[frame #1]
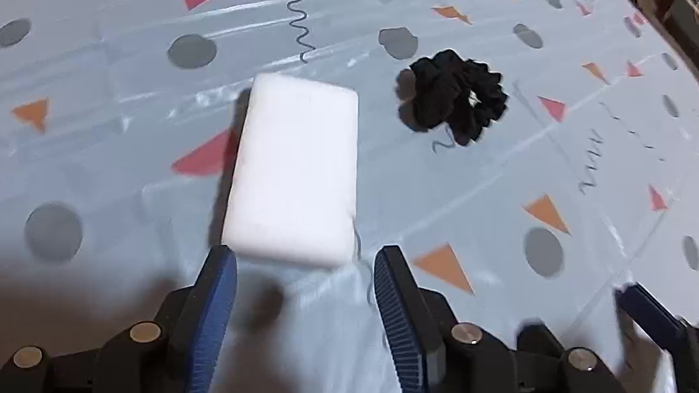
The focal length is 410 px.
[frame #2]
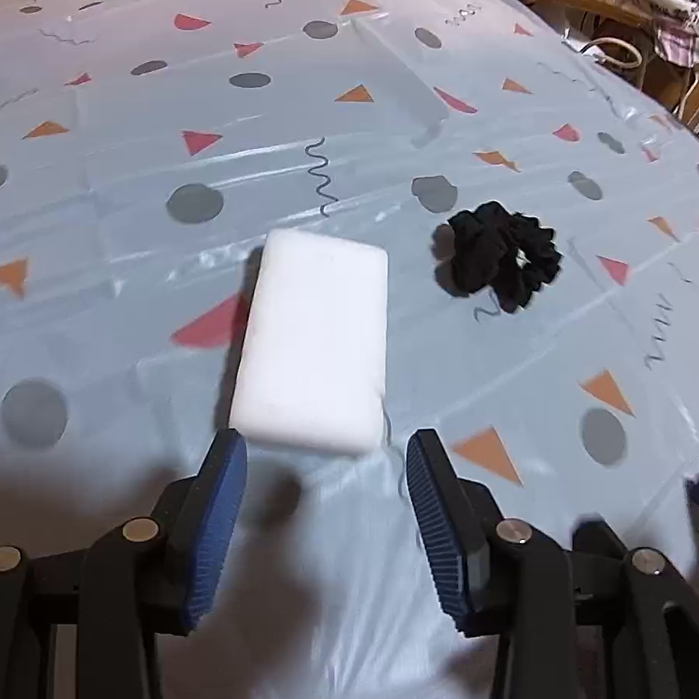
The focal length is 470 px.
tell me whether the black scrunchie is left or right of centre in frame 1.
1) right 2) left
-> 1
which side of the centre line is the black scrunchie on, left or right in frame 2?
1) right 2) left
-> 1
